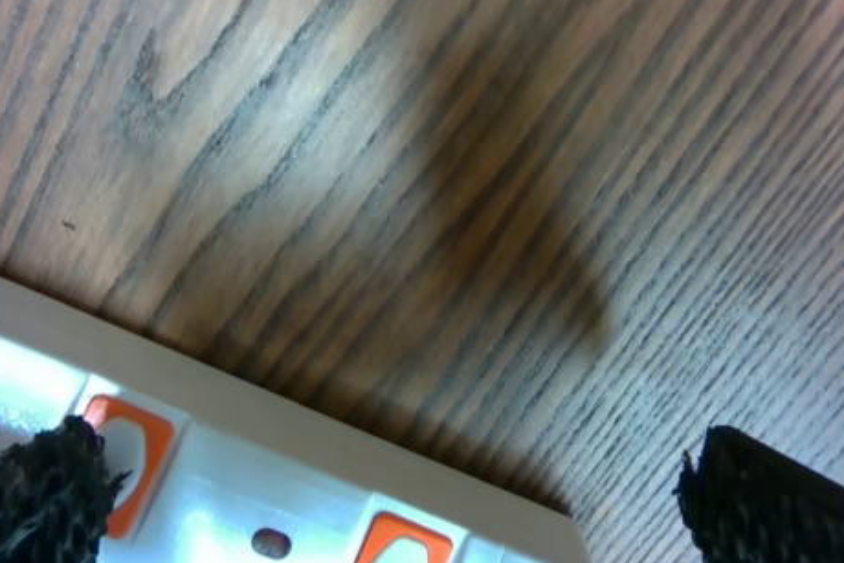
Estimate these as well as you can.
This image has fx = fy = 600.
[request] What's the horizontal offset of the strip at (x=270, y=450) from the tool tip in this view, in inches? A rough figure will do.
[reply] 1 in left
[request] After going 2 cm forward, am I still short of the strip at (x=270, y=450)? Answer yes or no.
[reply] No
